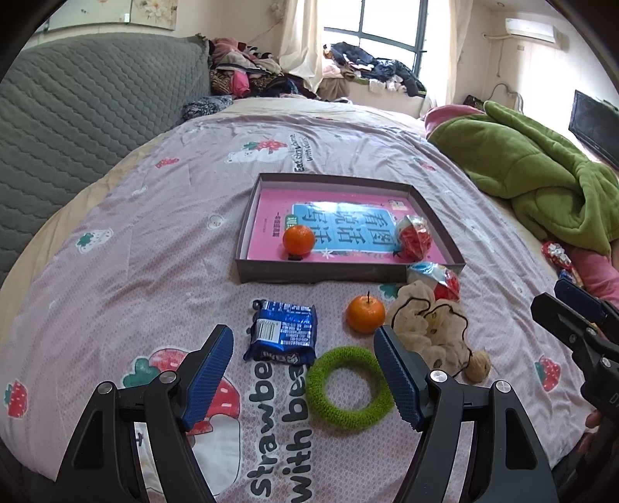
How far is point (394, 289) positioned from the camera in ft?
0.898

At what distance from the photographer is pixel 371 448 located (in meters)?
0.148

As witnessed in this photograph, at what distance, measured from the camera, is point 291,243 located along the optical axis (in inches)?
11.39

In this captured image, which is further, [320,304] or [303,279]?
[303,279]

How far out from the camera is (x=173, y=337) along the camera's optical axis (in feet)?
0.673

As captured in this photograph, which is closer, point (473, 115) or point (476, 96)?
point (473, 115)

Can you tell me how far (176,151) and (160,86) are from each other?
629 mm

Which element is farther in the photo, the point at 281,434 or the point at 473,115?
the point at 473,115

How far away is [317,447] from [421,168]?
2.094ft

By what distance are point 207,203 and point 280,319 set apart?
266mm

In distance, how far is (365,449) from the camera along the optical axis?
148mm

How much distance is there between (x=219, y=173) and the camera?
1.489ft

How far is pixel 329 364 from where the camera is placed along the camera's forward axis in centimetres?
18.7

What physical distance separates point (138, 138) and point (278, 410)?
1.015 m

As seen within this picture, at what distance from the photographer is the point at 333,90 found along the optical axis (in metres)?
2.091

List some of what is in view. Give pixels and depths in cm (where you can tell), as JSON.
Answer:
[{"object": "walnut", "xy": [477, 366], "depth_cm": 17.9}, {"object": "green blanket", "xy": [533, 174]}, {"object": "red bagged ball", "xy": [415, 237], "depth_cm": 28.5}, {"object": "blue snack packet", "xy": [282, 332], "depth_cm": 20.6}, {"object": "green knitted ring", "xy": [350, 387]}, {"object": "beige drawstring pouch", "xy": [430, 329], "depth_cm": 19.9}]

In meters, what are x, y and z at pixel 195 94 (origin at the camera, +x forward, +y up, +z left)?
(1.053, 1.030, 0.665)

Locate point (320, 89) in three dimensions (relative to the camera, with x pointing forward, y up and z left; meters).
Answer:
(2.038, 1.871, -0.160)
